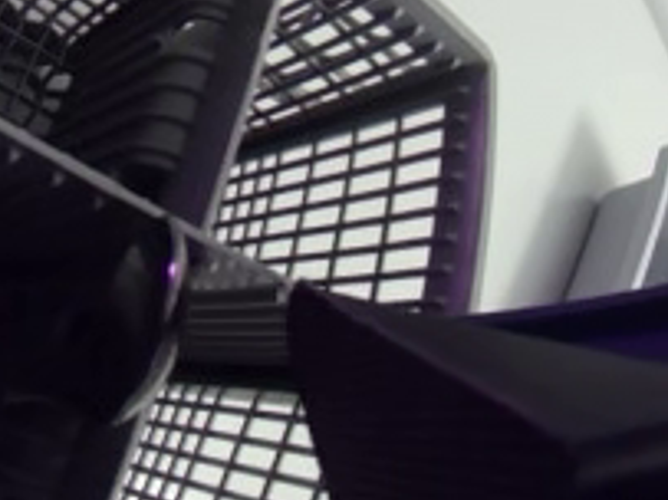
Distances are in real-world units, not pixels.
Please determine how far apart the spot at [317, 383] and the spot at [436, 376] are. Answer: 3.7 centimetres
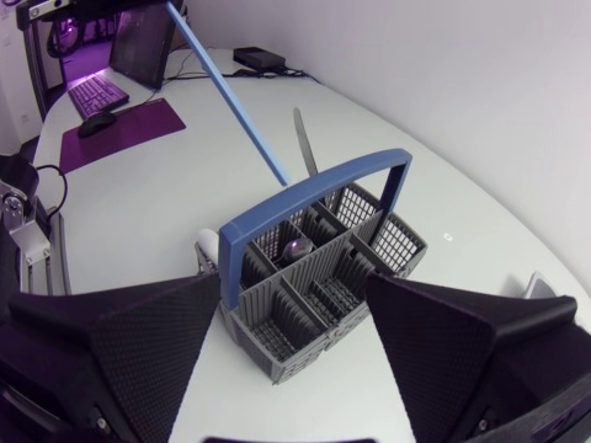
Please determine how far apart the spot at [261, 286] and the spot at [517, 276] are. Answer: 51.5 centimetres
